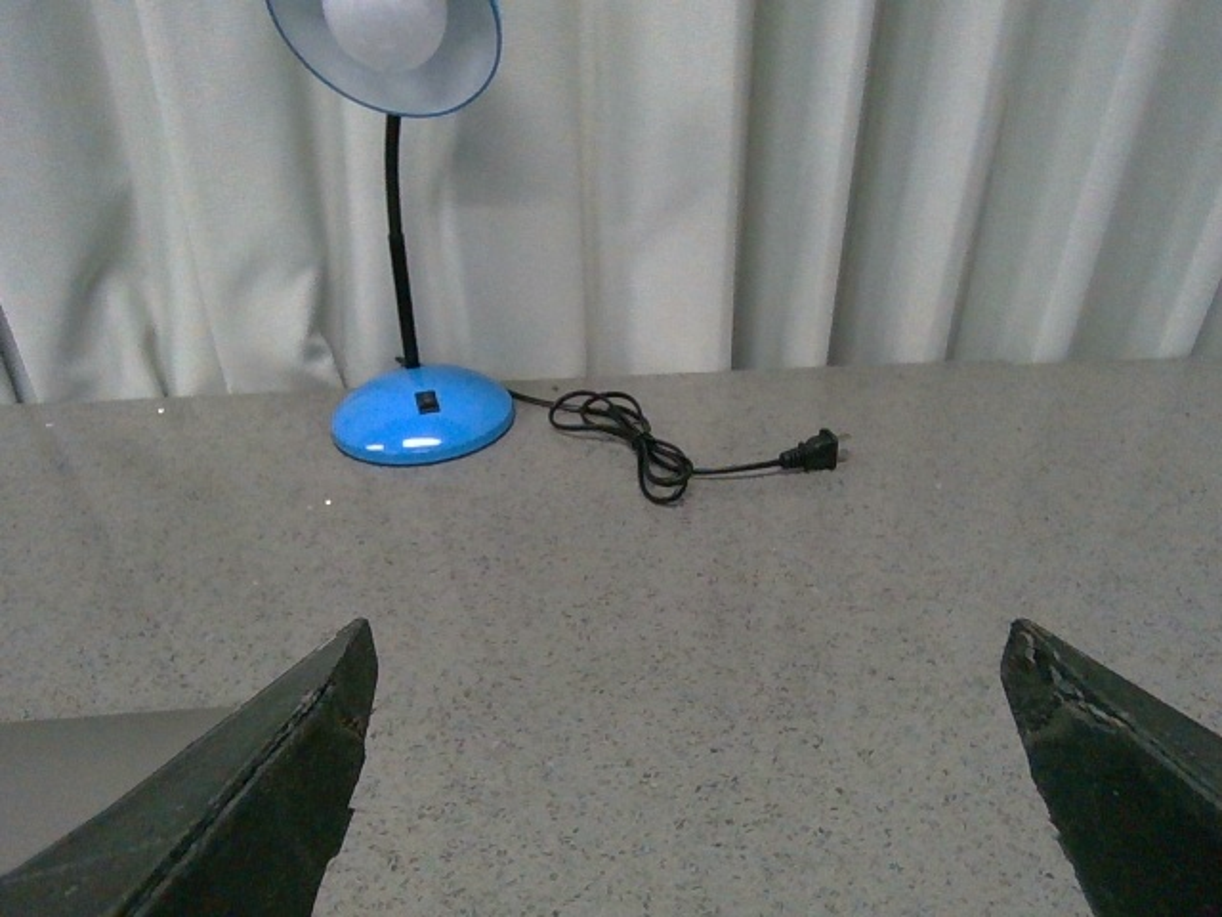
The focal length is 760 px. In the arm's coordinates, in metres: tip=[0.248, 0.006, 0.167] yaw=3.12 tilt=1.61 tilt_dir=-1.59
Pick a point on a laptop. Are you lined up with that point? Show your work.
Laptop: at (98, 763)
Spot straight below the gripper: below the picture
Offset right in the picture ≈ -0.236 m
Offset up in the picture ≈ 0.148 m
Picture right, in the arm's axes = (cos(yaw), sin(yaw)) = (cos(3.12), sin(3.12)) = (-1.000, 0.022)
Picture up, in the arm's axes = (-sin(yaw), cos(yaw)) = (-0.022, -1.000)
Move = offset right · picture right + offset up · picture up = -0.236 · (-1.000, 0.022) + 0.148 · (-0.022, -1.000) = (0.233, -0.153) m
Goal = tip + move = (0.248, 0.006) + (0.233, -0.153) = (0.481, -0.147) m
Distance to move = √(0.233² + (-0.153)²) = 0.279 m
Lined up (within 0.02 m)? 0.279 ≥ 0.02, so no
